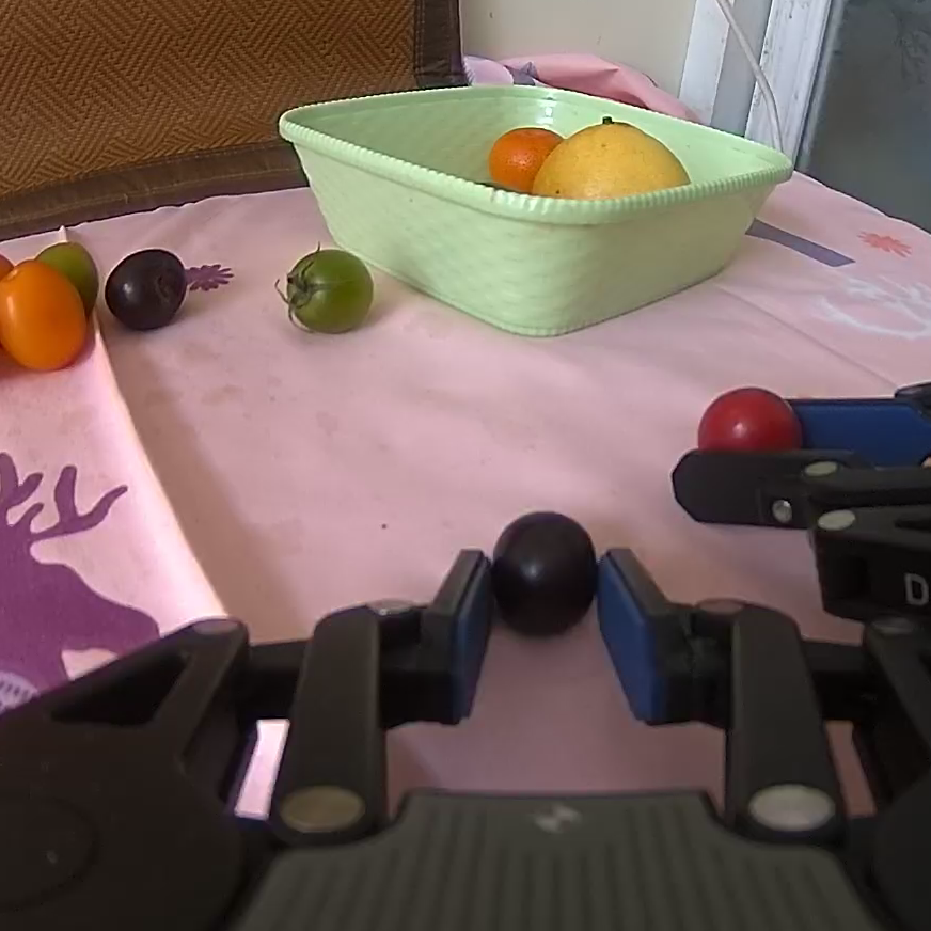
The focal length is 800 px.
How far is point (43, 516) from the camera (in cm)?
16.6
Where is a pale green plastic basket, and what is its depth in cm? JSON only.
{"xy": [396, 170], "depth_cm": 25.1}
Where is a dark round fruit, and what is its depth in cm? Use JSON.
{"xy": [545, 555], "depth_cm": 15.2}
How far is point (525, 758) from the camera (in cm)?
13.8
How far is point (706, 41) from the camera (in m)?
0.65
